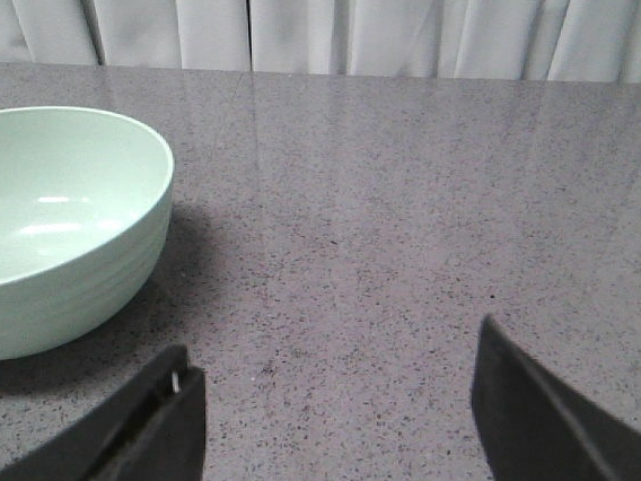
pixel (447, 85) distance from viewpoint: 70 cm
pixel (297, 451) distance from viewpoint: 30 cm
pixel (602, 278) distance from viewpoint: 42 cm
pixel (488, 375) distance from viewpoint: 11 cm
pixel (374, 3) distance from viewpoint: 67 cm
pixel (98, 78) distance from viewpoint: 70 cm
